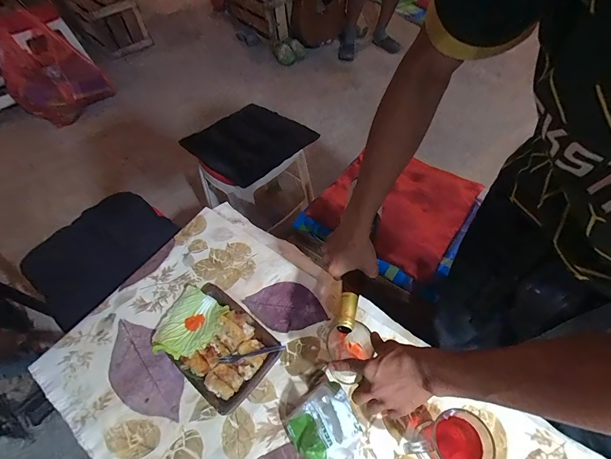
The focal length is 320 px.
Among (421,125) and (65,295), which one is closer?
(421,125)

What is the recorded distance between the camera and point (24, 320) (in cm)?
114.8

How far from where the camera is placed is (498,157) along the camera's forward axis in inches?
69.21

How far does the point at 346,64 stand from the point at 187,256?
7.244ft

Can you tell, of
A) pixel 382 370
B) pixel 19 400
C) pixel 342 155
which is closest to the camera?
pixel 382 370

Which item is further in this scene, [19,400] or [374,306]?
[19,400]

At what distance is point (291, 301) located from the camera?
2.260 feet

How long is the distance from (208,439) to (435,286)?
0.57 metres

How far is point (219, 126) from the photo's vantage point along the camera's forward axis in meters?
1.13

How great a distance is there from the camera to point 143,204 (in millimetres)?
926

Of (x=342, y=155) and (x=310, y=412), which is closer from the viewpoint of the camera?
(x=310, y=412)

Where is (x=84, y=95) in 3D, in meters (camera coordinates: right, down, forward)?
(-1.146, -0.697, 1.654)

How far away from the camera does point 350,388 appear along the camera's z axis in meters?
0.58

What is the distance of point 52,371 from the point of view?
2.020 ft

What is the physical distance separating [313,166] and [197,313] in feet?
4.65

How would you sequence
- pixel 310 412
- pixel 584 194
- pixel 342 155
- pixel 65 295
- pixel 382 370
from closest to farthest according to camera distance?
pixel 584 194 < pixel 382 370 < pixel 310 412 < pixel 65 295 < pixel 342 155

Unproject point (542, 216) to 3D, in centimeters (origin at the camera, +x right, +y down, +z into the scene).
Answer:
(26.5, -1.4, 35.7)

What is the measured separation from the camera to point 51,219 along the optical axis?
156.9 cm

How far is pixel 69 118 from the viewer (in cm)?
194.3

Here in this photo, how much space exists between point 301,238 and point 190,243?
12.72 inches

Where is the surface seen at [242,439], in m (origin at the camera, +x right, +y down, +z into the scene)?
(-0.107, 0.354, 0.539)

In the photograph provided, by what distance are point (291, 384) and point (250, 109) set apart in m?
0.98

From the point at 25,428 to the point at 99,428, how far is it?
0.73 meters
